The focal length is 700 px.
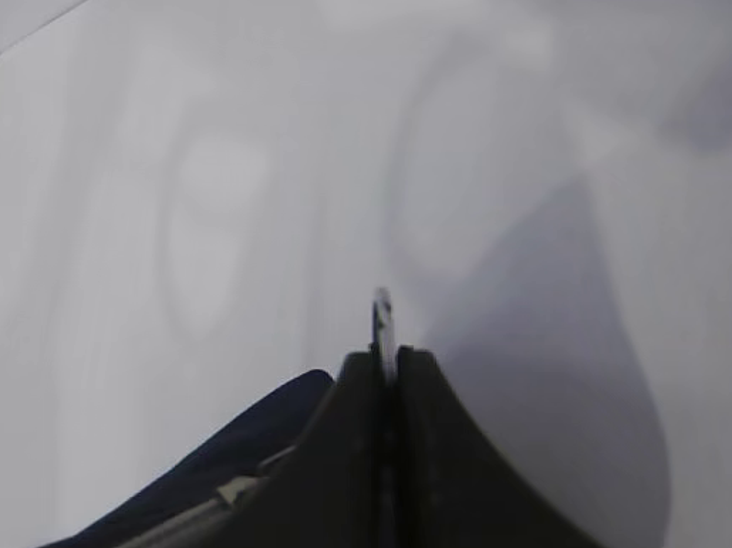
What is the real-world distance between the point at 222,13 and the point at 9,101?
0.295 meters

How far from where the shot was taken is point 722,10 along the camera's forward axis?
0.210 m

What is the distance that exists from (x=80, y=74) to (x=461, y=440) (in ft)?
1.660

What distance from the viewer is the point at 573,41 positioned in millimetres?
244

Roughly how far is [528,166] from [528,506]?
0.194m

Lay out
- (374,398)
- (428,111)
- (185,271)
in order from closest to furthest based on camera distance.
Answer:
(374,398)
(428,111)
(185,271)

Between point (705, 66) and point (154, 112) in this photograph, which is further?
point (154, 112)

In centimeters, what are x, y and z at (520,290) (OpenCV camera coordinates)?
(5.6, 0.6, 24.9)

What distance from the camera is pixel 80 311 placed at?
0.471 meters

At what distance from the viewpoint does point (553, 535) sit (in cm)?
6.8

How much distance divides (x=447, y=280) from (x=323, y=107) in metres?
0.114

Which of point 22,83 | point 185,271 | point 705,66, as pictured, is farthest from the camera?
point 22,83

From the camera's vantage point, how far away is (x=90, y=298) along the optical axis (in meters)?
0.463

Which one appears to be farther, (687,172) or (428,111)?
(428,111)

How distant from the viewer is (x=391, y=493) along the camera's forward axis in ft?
0.367

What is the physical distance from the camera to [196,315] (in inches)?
15.03

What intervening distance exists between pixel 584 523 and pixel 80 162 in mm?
413

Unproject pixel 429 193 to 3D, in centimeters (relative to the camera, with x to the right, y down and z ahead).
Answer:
(2.6, -3.3, 28.1)

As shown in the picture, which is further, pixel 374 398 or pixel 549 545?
pixel 374 398

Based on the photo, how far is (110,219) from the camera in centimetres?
45.8

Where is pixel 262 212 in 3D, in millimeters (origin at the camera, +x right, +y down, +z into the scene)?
(-52, -31, 354)

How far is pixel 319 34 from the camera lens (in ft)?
1.111

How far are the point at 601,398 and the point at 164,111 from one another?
0.317 m
